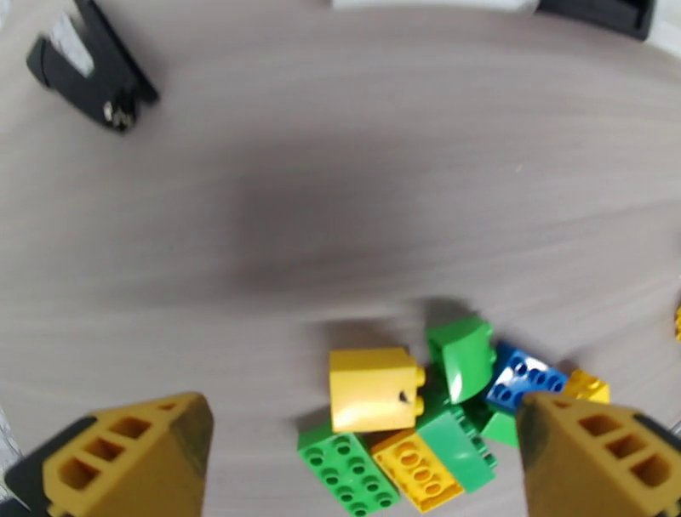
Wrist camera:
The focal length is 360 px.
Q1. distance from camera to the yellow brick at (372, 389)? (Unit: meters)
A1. About 0.149 m

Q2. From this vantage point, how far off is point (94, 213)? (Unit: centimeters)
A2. About 16.6 cm

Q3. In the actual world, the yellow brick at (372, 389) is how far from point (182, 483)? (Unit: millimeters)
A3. About 97 mm

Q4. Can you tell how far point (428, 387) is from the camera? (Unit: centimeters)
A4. About 18.0 cm

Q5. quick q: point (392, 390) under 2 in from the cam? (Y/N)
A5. N

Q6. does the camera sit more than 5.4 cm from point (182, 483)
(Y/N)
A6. Y

